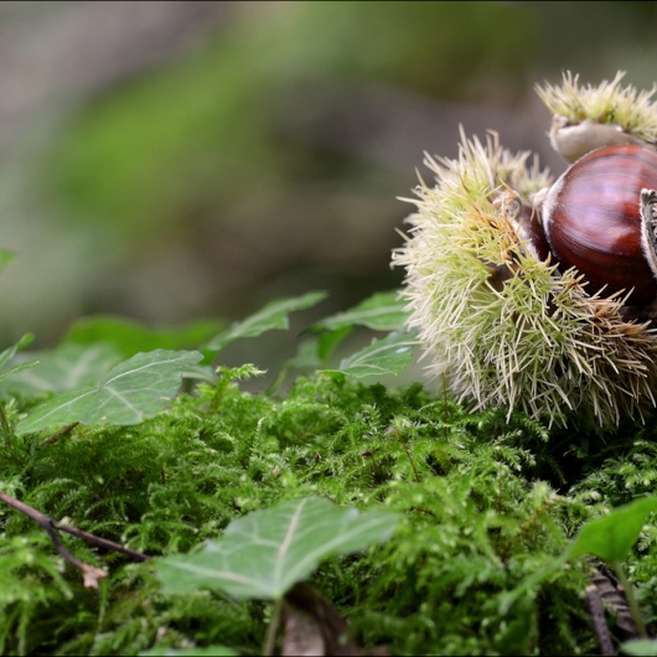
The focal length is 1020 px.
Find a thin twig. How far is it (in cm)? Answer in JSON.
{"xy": [46, 526], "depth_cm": 16.6}
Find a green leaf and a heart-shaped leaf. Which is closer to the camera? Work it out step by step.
Green leaf: pixel (275, 549), depth ≈ 15.3 cm
Heart-shaped leaf: pixel (118, 393), depth ≈ 18.5 cm
Depths: 15.3 < 18.5
Closer to the camera: green leaf
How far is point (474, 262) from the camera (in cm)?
19.4
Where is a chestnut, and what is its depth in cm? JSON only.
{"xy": [583, 259], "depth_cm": 19.3}
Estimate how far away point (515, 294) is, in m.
0.191
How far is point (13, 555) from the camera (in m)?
0.158
